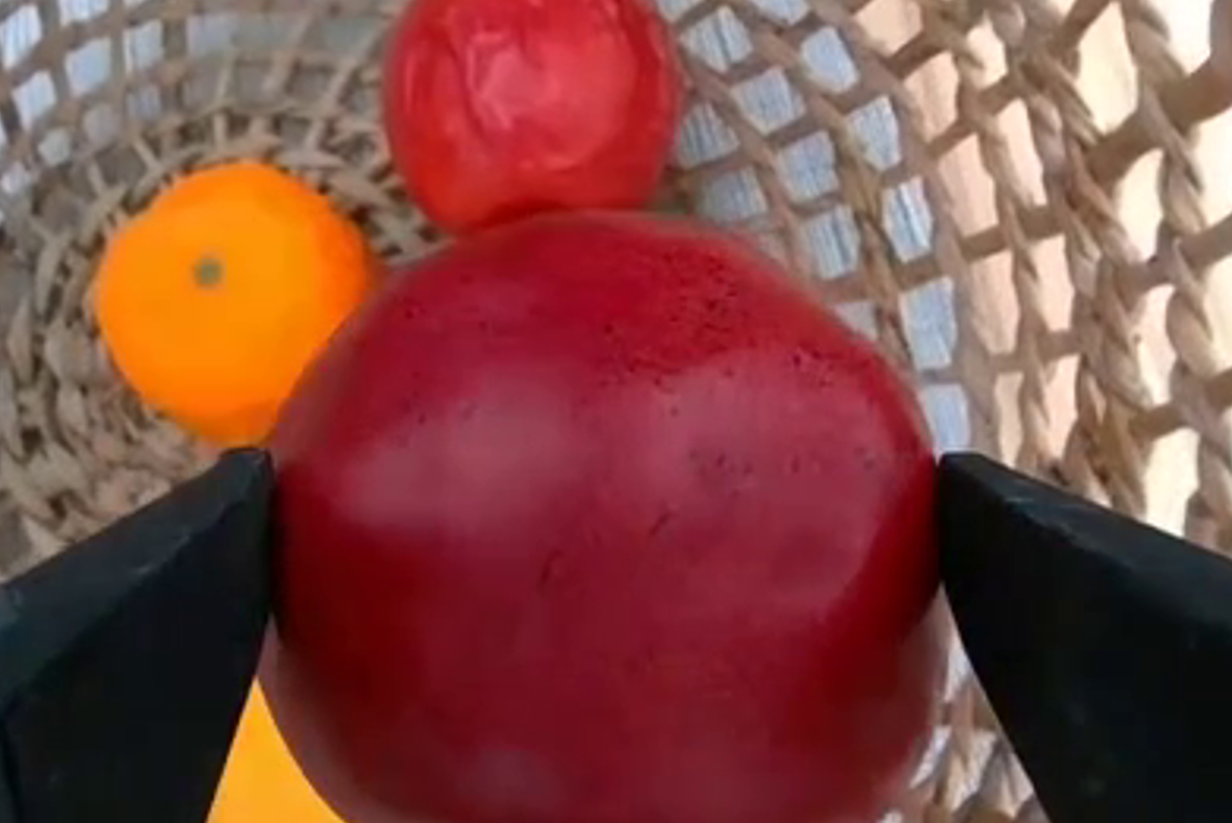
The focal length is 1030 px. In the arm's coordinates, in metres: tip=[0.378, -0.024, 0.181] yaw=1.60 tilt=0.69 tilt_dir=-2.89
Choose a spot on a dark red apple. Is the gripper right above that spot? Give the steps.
Dark red apple: pixel (603, 670)
Spot straight below the gripper: (623, 487)
Offset right in the image ~ -0.001 m
Offset up in the image ~ -0.018 m
Image right, in the arm's axes = (cos(yaw), sin(yaw)) = (cos(1.60), sin(1.60)) = (-0.029, 1.000)
Image up, in the arm's axes = (-sin(yaw), cos(yaw)) = (-1.000, -0.029)
Move = offset right * image right + offset up * image up = -0.001 * (-0.029, 1.000) + (-0.018) * (-1.000, -0.029) = (0.018, 0.000) m
Goal = tip + move = (0.378, -0.024) + (0.018, 0.000) = (0.396, -0.024) m
Distance to move = sqrt(0.018**2 + 0.000**2) = 0.018 m
Lined up (within 0.02 m)? 0.018 < 0.02, so yes
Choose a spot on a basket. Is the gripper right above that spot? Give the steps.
Basket: pixel (1107, 241)
Spot straight below the gripper: (623, 487)
Offset right in the image ~ 0.082 m
Offset up in the image ~ 0.053 m
Image right, in the arm's axes = (cos(yaw), sin(yaw)) = (cos(1.60), sin(1.60)) = (-0.029, 1.000)
Image up, in the arm's axes = (-sin(yaw), cos(yaw)) = (-1.000, -0.029)
Move = offset right * image right + offset up * image up = 0.082 * (-0.029, 1.000) + 0.053 * (-1.000, -0.029) = (-0.055, 0.080) m
Goal = tip + move = (0.378, -0.024) + (-0.055, 0.080) = (0.323, 0.056) m
Distance to move = sqrt((-0.055)**2 + 0.080**2) = 0.097 m
Lined up (within 0.02 m)? 0.097 >= 0.02, so no
